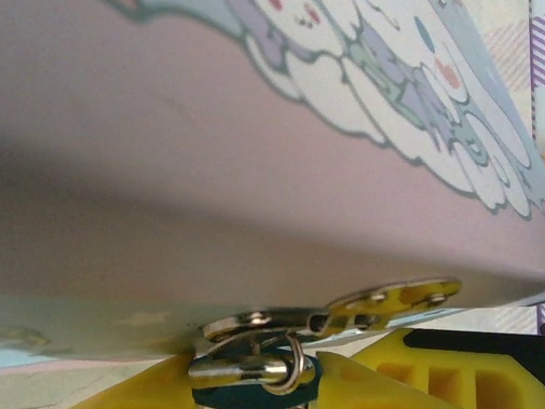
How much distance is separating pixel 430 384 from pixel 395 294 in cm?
5.1

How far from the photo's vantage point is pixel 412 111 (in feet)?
0.255

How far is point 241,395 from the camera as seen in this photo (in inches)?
3.34

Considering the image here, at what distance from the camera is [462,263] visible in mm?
72

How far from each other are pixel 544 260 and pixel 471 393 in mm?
37

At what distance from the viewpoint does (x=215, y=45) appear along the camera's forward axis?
48 millimetres

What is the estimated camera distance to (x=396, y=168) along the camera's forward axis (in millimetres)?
66

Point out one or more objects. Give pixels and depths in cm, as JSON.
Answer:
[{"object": "tin box", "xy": [131, 122], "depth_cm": 3.8}]

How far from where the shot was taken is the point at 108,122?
36 millimetres

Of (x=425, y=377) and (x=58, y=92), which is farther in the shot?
(x=425, y=377)

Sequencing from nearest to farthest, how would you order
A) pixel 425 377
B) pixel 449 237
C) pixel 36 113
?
pixel 36 113, pixel 449 237, pixel 425 377

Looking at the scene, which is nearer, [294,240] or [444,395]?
[294,240]

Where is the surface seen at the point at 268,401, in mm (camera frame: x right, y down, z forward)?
(-1, 41, 86)

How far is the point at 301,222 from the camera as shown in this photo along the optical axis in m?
0.048

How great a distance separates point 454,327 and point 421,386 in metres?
0.265

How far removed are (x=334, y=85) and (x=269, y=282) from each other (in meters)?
0.030

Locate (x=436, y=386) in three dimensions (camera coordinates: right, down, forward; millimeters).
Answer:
(44, 49, 112)

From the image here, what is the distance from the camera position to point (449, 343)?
0.369ft
